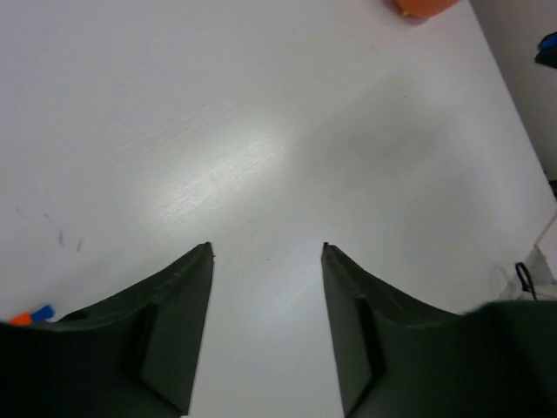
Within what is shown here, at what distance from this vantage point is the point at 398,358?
0.191ft

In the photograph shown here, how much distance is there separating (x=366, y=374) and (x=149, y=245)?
31.1 cm

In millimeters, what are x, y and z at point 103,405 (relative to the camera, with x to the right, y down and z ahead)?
(-34, 37, 64)

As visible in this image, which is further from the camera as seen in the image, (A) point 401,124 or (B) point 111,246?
(A) point 401,124

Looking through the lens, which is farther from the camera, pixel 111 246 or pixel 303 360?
pixel 303 360

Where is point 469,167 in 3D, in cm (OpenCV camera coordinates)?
(32.4, -7.2, 58.4)

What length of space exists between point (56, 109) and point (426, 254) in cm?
50.7

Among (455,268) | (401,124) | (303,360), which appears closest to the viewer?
(303,360)

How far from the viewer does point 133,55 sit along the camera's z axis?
1.153ft

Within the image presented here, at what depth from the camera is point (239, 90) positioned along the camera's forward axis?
1.320 feet

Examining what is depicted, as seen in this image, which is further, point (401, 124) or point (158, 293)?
point (401, 124)

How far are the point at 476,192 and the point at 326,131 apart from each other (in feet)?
1.04

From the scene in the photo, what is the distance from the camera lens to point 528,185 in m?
0.66

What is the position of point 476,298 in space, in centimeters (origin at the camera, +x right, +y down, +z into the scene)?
(32.9, 15.0, 57.1)

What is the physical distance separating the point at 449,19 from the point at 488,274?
448mm

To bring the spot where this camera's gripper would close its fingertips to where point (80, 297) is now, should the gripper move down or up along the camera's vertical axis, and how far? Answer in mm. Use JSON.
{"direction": "down", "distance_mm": 64}

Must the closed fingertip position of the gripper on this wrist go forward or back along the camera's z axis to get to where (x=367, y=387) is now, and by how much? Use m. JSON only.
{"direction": "back", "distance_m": 0.071}

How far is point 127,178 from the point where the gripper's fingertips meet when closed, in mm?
249

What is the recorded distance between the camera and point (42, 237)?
0.31m

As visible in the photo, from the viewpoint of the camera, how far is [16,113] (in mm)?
304

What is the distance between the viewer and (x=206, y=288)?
14.2 cm

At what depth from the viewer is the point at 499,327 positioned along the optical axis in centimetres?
3.7

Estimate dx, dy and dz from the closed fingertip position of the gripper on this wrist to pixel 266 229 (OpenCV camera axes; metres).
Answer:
(-0.011, 0.005, 0.257)

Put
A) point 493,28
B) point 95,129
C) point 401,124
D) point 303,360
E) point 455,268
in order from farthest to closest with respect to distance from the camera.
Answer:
point 493,28, point 455,268, point 401,124, point 303,360, point 95,129

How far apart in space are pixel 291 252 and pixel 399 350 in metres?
0.36

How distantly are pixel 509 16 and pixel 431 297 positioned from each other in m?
0.55

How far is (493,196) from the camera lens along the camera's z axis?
609 mm
